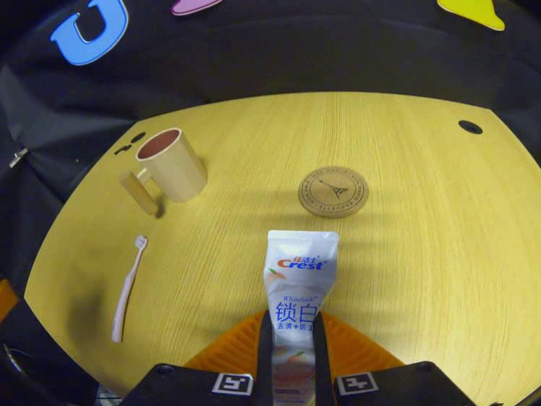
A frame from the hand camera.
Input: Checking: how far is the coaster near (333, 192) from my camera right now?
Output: 29.2 cm
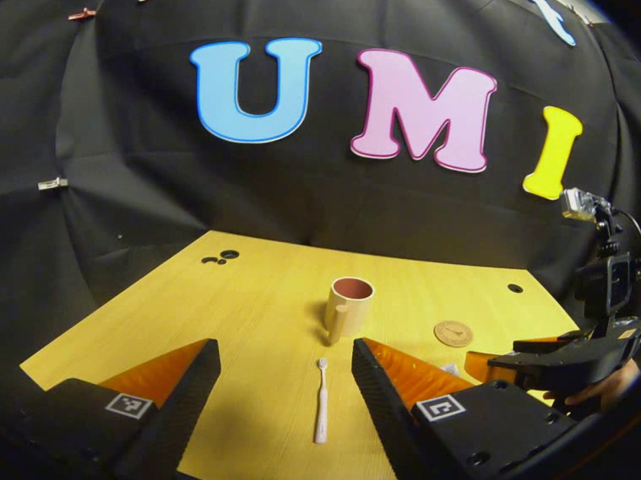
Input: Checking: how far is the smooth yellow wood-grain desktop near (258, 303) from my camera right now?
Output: 51.9 cm
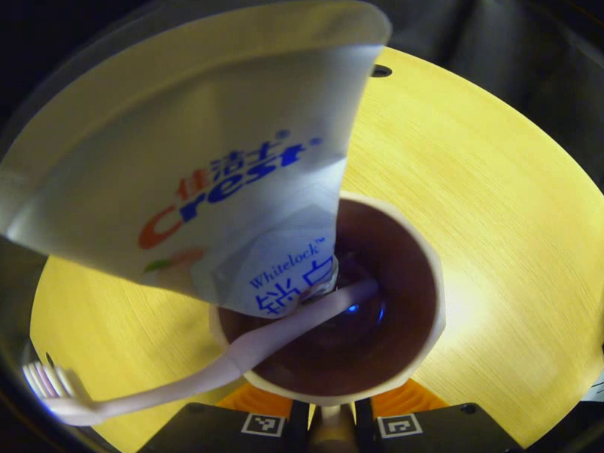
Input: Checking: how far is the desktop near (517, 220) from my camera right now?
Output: 16.0 cm
